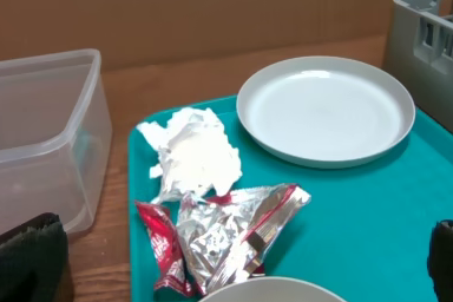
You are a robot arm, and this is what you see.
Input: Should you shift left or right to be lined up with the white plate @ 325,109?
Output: Right.
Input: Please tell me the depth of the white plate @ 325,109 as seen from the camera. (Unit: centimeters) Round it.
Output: ~45 centimetres.
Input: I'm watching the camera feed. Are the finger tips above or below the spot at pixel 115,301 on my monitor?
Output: Above.
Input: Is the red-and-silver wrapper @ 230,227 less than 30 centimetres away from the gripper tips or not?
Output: Yep.
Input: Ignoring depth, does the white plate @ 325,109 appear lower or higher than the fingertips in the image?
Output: Higher.
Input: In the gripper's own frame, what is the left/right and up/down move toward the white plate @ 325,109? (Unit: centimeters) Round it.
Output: Right by 9 centimetres, then down by 13 centimetres.
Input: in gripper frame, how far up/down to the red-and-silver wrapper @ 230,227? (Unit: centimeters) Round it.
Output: Down by 13 centimetres.
